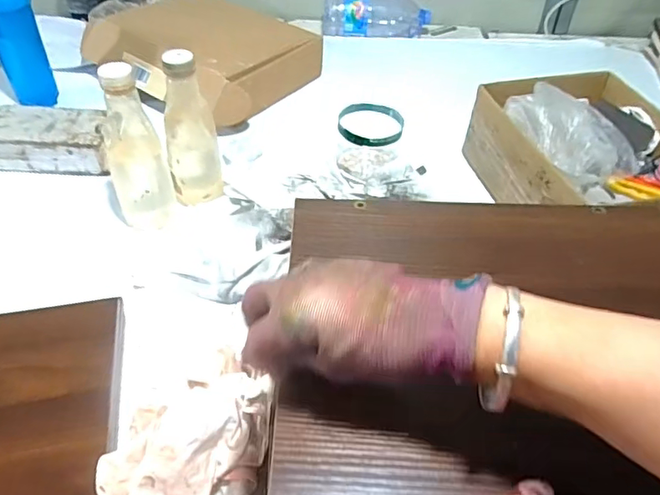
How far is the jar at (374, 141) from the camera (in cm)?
84.4
